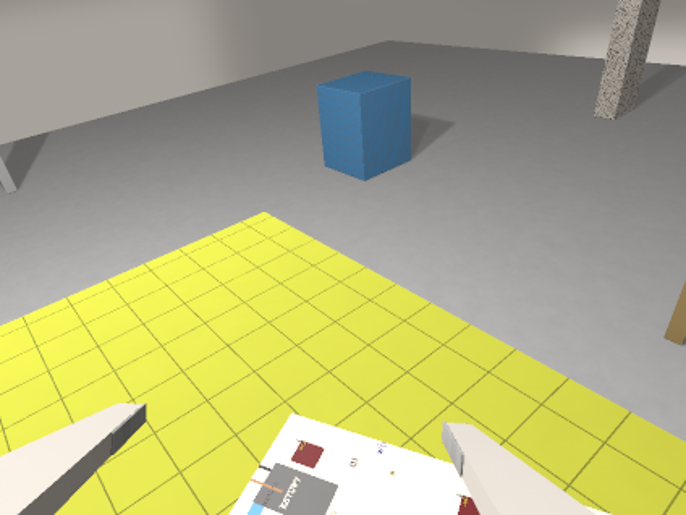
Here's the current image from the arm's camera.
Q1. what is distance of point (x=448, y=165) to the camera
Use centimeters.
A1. Point (x=448, y=165) sits about 265.4 cm away.

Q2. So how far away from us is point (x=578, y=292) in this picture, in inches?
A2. I'd estimate 65.8 in.

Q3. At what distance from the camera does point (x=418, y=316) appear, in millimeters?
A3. I'd say 460 mm.

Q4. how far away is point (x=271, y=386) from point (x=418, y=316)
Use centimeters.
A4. Looks like 15.2 cm.

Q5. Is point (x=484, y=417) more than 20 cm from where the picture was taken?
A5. Yep

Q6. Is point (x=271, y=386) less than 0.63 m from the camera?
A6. Yep

